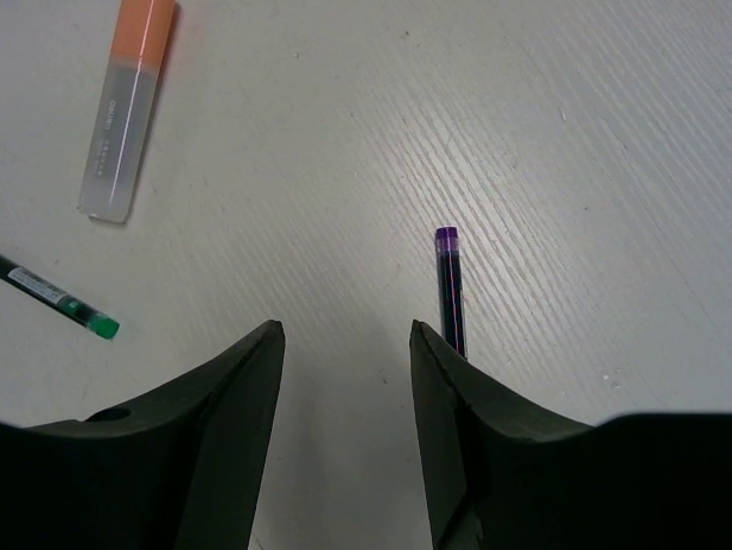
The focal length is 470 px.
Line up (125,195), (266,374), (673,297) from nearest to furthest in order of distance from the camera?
(266,374) → (673,297) → (125,195)

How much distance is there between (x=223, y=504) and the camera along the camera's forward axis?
0.09m

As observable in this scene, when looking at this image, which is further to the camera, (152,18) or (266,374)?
(152,18)

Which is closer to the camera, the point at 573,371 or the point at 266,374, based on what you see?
the point at 266,374

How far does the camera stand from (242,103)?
228 mm

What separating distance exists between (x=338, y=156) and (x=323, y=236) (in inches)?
1.54

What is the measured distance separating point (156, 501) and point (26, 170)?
0.805ft

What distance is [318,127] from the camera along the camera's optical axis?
0.733 feet

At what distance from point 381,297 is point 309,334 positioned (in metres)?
0.04

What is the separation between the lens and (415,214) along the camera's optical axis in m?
0.22

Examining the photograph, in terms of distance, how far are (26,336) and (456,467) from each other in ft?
0.80

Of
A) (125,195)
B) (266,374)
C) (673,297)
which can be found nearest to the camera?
(266,374)

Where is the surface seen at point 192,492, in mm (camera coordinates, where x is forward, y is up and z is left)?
(72, -34, 27)

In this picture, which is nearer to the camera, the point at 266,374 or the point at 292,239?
the point at 266,374

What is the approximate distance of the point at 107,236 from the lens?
0.759ft

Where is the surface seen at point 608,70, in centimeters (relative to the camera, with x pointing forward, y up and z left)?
(21.1, 9.3, -11.1)

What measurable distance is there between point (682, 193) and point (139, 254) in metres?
0.26

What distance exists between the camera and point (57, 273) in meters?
0.23

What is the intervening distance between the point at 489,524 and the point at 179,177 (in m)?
0.21

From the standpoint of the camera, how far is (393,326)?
21.4cm

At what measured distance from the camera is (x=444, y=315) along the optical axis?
0.21 metres

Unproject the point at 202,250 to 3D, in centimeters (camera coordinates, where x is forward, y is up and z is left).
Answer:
(22.6, 1.2, 8.0)

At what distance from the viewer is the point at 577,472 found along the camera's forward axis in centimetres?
4.2
